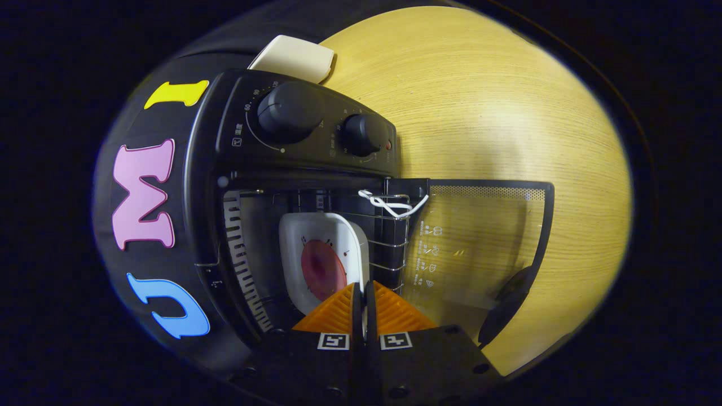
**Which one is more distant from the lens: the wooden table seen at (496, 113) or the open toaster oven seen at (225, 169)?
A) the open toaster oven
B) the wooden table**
B) the wooden table

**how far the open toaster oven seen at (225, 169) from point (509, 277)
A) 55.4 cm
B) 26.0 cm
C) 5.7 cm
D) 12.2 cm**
B) 26.0 cm

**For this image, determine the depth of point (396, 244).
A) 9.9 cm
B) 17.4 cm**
B) 17.4 cm

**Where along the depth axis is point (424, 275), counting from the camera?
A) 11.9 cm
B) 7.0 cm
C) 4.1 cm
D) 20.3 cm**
D) 20.3 cm

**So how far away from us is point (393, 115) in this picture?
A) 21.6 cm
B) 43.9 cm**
A) 21.6 cm

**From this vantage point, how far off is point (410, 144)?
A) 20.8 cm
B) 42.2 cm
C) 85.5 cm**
A) 20.8 cm

